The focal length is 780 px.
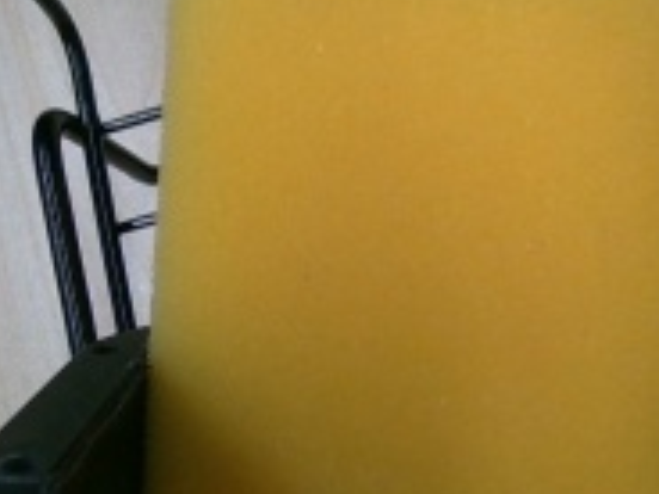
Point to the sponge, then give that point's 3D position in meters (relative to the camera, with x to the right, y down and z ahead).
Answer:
[470, 245], at (0.013, 0.000, 0.072)

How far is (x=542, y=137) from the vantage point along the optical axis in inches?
2.87

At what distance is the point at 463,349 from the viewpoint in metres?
0.071

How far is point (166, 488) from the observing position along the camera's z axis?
0.073m

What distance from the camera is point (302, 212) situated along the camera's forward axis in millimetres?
74

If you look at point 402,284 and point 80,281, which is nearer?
point 402,284

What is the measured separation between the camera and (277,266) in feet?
0.242

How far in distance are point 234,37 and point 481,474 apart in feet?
0.157

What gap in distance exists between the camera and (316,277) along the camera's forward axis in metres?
0.073

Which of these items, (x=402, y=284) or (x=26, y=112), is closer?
(x=402, y=284)

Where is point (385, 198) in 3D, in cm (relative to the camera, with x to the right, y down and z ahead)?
(0.5, -0.4, 7.3)

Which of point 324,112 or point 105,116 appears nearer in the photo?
point 324,112

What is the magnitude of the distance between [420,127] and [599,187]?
0.058 ft

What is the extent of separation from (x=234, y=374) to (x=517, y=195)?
0.031 meters

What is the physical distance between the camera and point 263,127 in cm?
7.6

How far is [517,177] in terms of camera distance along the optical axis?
72 mm

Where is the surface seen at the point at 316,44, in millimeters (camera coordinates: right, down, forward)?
(-1, -19, 77)

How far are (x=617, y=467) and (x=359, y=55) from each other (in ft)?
0.149
